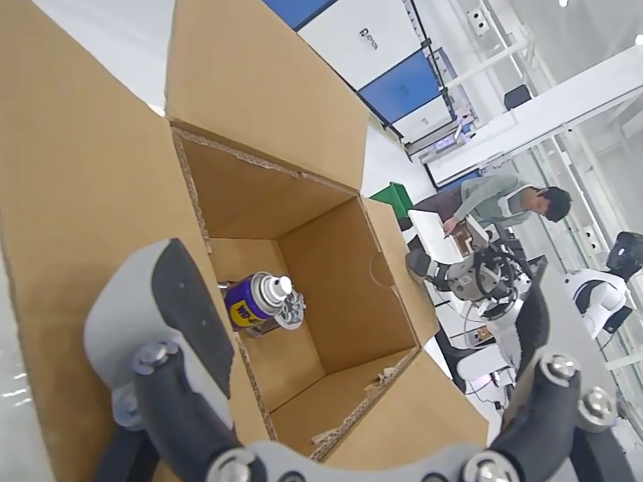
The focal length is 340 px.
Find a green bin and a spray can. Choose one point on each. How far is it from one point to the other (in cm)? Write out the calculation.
Green bin: pixel (397, 191), depth ≈ 236.8 cm
Spray can: pixel (256, 296), depth ≈ 30.6 cm
Offset in the image plane ≈ 55.1 cm
Depth offset = 236.8 - 30.6 = 206.2 cm
Distance = √(offset in the image plane² + depth offset²) = √(55.1² + 206.2²) = 213.4 cm
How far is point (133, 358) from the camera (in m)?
0.080
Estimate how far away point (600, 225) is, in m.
5.982
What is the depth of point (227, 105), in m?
0.256
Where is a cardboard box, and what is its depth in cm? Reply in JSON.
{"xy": [256, 170], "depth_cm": 30.2}
